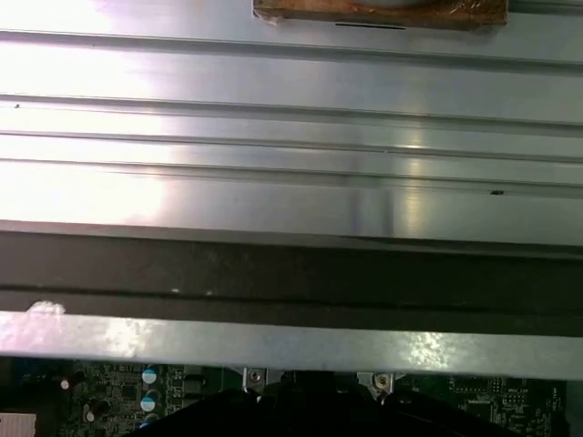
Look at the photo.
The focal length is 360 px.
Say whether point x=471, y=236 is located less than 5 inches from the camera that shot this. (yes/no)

No.

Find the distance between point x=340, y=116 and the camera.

8.9 inches.

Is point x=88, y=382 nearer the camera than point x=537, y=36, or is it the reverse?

Point x=88, y=382.

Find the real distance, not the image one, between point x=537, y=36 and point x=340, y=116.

5.4 inches.

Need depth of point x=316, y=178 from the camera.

9.1 inches.

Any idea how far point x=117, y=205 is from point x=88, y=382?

4.1 inches.

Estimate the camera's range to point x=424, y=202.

9.1 inches.

